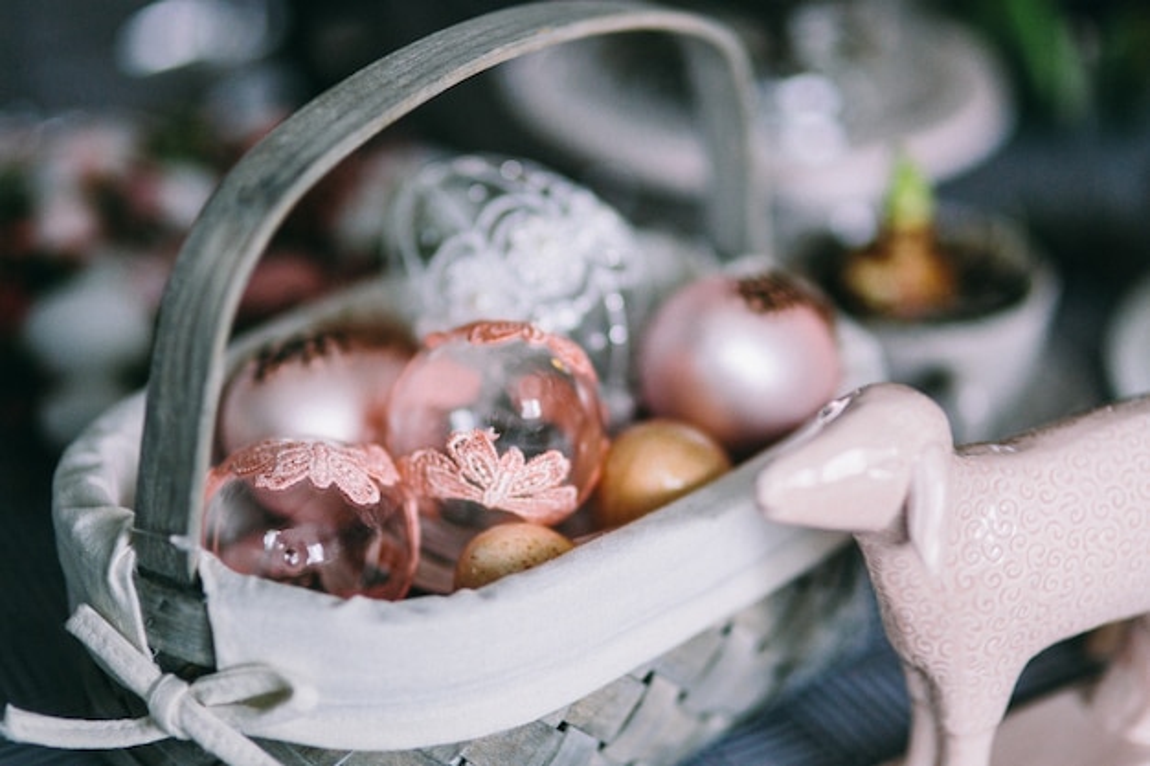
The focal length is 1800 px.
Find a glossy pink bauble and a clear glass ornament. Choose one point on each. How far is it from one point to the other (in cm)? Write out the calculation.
Glossy pink bauble: pixel (500, 419), depth ≈ 56.4 cm
Clear glass ornament: pixel (522, 258), depth ≈ 63.4 cm
Offset across the image ≈ 5.6 cm
Depth offset = 63.4 − 56.4 = 7.0 cm
Total distance = √(offset across the image² + depth offset²) = √(5.6² + 7.0²) = 9.0 cm
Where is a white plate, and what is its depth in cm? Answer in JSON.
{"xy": [676, 157], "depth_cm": 86.9}
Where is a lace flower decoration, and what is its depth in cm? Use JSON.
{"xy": [318, 467], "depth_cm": 53.8}
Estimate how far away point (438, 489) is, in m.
0.570
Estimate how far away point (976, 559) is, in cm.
52.1
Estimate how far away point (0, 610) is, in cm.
65.7
